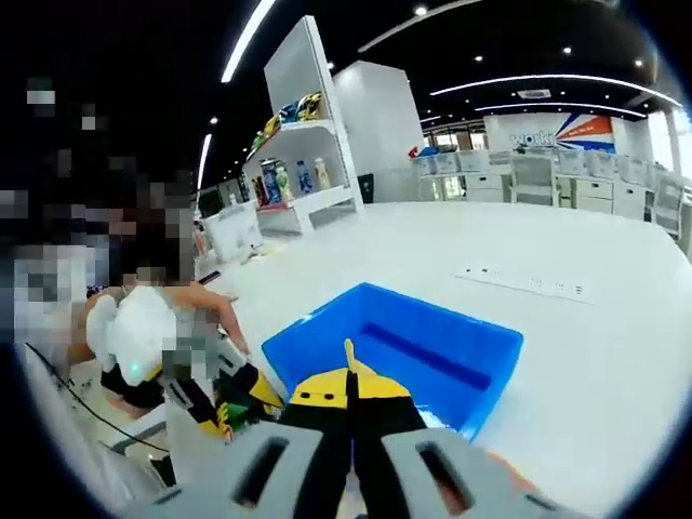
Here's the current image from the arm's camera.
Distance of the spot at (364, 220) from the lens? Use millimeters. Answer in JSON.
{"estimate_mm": 1017}
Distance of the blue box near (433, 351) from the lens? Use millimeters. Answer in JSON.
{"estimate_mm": 253}
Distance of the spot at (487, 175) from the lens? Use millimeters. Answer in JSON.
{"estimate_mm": 1873}
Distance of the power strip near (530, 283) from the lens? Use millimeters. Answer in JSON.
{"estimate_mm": 317}
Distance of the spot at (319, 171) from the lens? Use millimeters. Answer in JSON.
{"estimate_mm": 1128}
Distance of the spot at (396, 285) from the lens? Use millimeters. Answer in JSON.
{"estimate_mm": 440}
